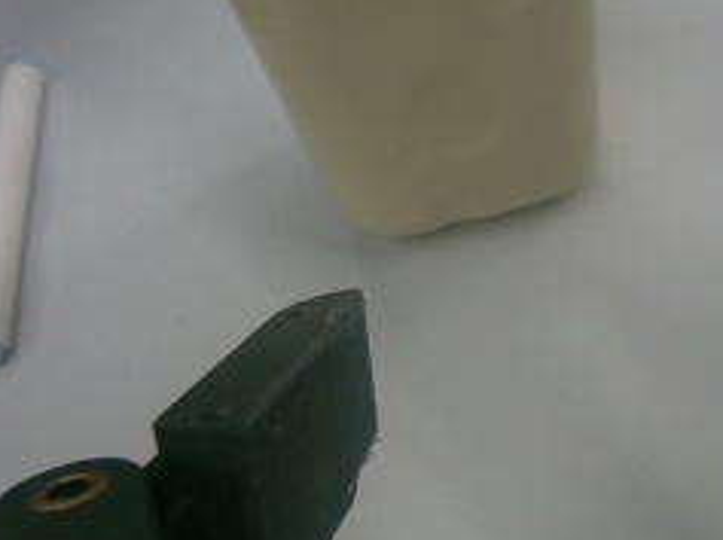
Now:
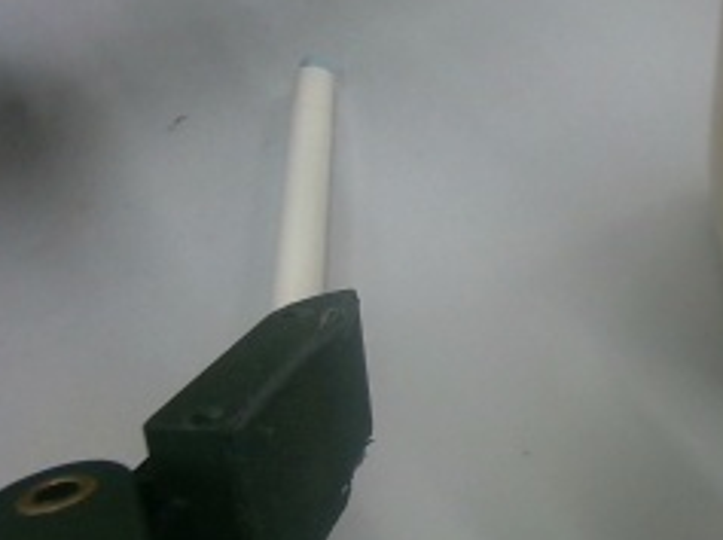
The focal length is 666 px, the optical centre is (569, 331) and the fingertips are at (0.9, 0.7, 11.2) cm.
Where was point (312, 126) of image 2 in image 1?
[15, 112]
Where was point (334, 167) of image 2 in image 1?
[40, 143]
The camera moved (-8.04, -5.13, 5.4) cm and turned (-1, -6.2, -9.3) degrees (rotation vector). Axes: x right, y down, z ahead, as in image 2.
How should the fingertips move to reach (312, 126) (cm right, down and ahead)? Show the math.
Same point in image 1: (15, 112)
Lens distortion: small
With the camera's turn undone = (15, 112) rotated by (1, 6.2, 9.3) degrees = (163, 41)
Parallax in x = 163 − 312 = -149 px
Pixels from centre = 163 − 569 = -406 px
Depth = (focal length × move right − pixels from centre × move ahead) / parallax = (666 × (-8.04) − (-406) × 5.4) / (-149) = (-5354.64 − (-2192.4)) / (-149) = -3162.24 / (-149) = 21.2 cm
Right of the camera = (x − centre x) × depth / focal length = (312 − 569) × 21.2 / 666 = -8.2 cm
Down from the camera = (y − centre y) × depth / focal length = (126 − 331) × 21.2 / 666 = -6.5 cm
Offset = (right, down, depth) − fingertips = (-8.2, -6.5, 21.2) − (0.9, 0.7, 11.2) = (-9.1, -7.2, 10.0) cm
Would the fingertips close on that exact spot? no
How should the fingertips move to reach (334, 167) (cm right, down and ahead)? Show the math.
Same point in image 1: (40, 143)
Lens distortion: small
With the camera's turn undone = (40, 143) rotated by (1, 6.2, 9.3) degrees = (180, 72)
Parallax in x = 180 − 334 = -154 px
Pixels from centre = 180 − 569 = -389 px
Depth = (focal length × move right − pixels from centre × move ahead) / parallax = (666 × (-8.04) − (-389) × 5.4) / (-154) = (-5354.64 − (-2100.6)) / (-154) = -3254.04 / (-154) = 21.1 cm
Right of the camera = (x − centre x) × depth / focal length = (334 − 569) × 21.1 / 666 = -7.4 cm
Down from the camera = (y − centre y) × depth / focal length = (167 − 331) × 21.1 / 666 = -5.2 cm
Offset = (right, down, depth) − fingertips = (-7.4, -5.2, 21.1) − (0.9, 0.7, 11.2) = (-8.3, -5.9, 9.9) cm
Would the fingertips close on that exact spot? no
